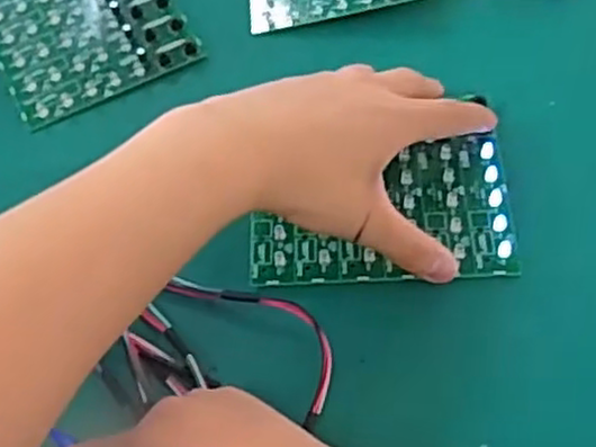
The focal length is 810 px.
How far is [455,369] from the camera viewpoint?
38.5cm

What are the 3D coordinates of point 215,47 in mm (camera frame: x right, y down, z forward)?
(-53, -112, 521)

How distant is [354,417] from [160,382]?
0.312ft

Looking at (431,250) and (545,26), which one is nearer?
(431,250)

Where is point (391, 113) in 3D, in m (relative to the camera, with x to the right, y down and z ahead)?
(0.045, -0.053, 0.388)

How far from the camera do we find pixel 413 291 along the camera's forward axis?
40.9 cm

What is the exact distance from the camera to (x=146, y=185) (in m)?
0.304

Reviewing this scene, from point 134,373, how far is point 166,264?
0.099 meters

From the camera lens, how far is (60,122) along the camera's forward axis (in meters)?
0.500

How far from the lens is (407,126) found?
392 millimetres

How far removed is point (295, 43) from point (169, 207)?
251mm

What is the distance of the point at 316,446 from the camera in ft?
1.091

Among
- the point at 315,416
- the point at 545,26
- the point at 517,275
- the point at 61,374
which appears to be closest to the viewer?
the point at 61,374

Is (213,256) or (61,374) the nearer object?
(61,374)

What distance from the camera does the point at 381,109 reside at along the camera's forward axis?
386mm

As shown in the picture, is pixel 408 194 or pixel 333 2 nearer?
pixel 408 194

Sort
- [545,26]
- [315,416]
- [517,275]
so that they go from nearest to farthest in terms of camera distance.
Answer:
[315,416] < [517,275] < [545,26]

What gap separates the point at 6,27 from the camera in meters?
0.534

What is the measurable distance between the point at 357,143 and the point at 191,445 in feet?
0.494

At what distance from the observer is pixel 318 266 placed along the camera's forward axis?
1.370ft

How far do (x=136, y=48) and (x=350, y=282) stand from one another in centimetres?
21.7

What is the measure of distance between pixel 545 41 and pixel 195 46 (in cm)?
22.0

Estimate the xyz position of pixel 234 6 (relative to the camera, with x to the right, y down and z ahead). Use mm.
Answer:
(-42, -143, 540)
